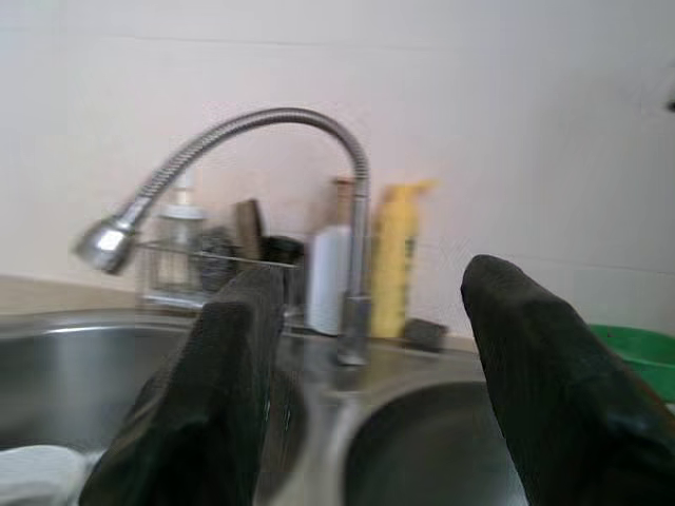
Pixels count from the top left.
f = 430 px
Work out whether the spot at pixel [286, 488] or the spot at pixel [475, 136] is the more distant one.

The spot at pixel [475, 136].

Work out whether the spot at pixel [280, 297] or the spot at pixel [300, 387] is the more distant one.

The spot at pixel [300, 387].

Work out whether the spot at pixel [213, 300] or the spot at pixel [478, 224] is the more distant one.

The spot at pixel [478, 224].

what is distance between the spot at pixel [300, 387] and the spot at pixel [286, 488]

137 millimeters.

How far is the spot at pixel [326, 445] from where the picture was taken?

324 millimeters.

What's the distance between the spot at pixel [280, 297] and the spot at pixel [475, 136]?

492 millimeters.

